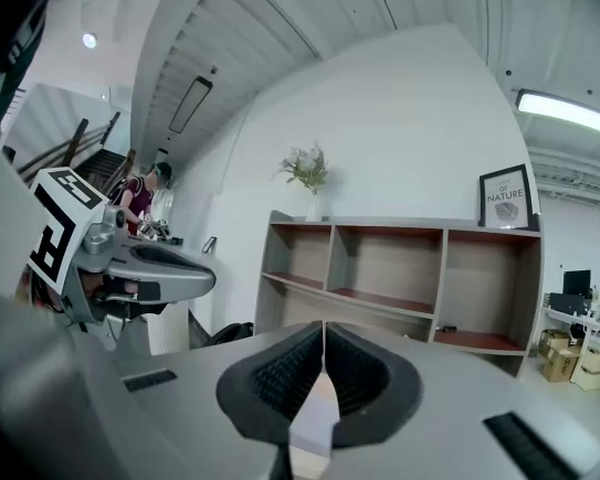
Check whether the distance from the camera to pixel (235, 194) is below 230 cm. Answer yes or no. yes
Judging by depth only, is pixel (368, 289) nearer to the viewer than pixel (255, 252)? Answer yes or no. yes
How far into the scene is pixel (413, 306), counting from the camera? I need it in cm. 40.7 cm
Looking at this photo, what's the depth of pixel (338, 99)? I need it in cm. 81.8 cm
